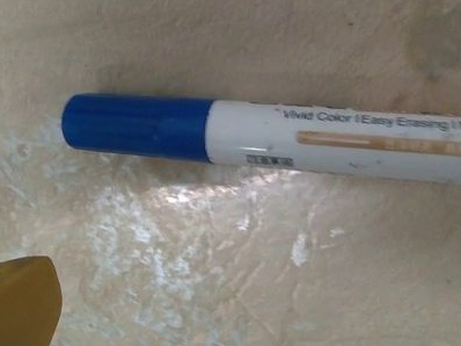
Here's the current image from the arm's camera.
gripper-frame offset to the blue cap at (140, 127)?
left: 0.031 metres / up: 0.028 metres / forward: 0.015 metres
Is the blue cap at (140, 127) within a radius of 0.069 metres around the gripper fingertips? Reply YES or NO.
YES
